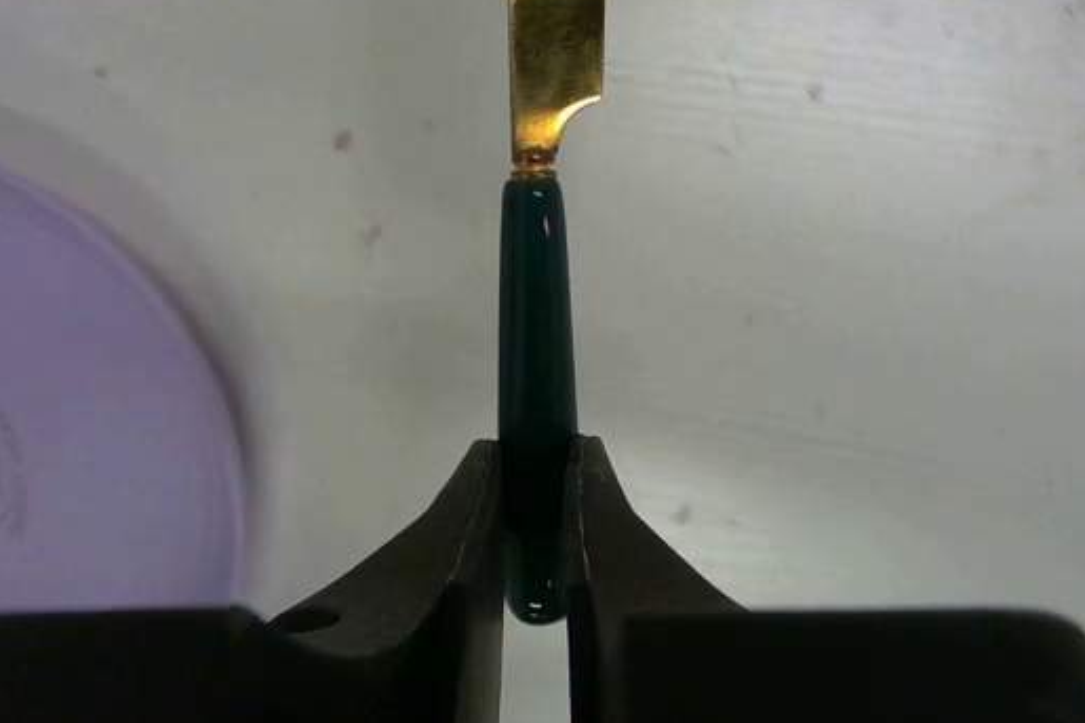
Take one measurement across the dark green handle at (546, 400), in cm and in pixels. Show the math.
Physical span ≈ 1.2 cm
Edges: (500, 400), (574, 400)
Span in the image = 574 - 500 = 74 px
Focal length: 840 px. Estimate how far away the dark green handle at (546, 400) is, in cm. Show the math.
Distance from the camera = focal length × physical span / span in the image = 840 × 1.2 / 74 = 13.6 cm
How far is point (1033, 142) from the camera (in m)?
0.22
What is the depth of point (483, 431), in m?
0.24
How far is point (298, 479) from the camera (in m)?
0.24
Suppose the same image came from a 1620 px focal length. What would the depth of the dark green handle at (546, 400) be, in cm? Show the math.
Distance from the camera = focal length × physical span / span in the image = 1620 × 1.2 / 74 = 26.3 cm
